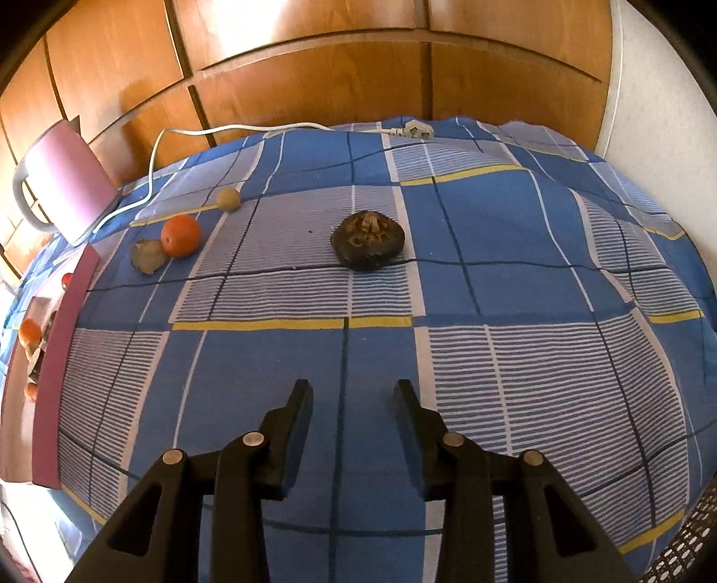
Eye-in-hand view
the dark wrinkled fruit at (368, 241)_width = 0.05 metres.
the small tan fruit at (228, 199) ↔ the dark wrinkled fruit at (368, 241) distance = 0.17 metres.
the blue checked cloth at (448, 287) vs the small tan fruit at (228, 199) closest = The blue checked cloth.
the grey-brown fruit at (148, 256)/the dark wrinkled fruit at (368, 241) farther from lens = The grey-brown fruit.
